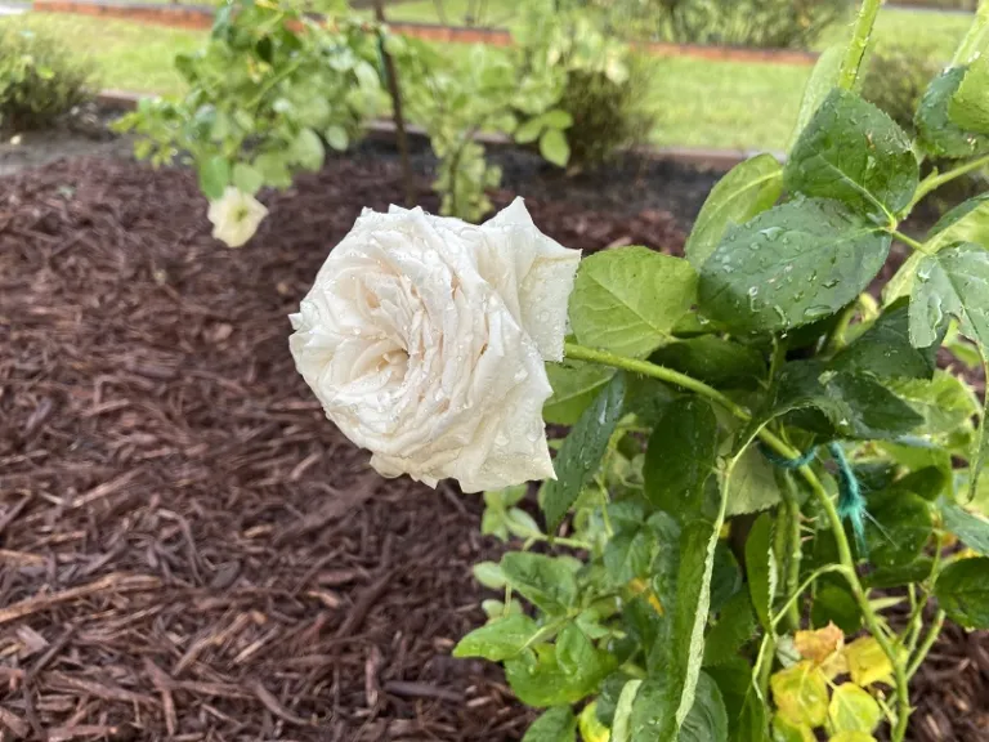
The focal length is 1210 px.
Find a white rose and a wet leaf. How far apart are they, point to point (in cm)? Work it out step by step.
White rose: at (439, 344), depth ≈ 33.9 cm
Wet leaf: at (791, 267), depth ≈ 36.5 cm
Gap in the image plane ≈ 10.7 cm
Depth gap = 36.5 - 33.9 = 2.6 cm
Distance = √(gap in the image plane² + depth gap²) = √(10.7² + 2.6²) = 11.0 cm
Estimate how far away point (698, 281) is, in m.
0.39
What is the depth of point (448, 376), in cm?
33.3
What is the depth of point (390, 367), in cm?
35.9
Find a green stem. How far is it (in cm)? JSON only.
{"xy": [654, 374], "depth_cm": 40.1}
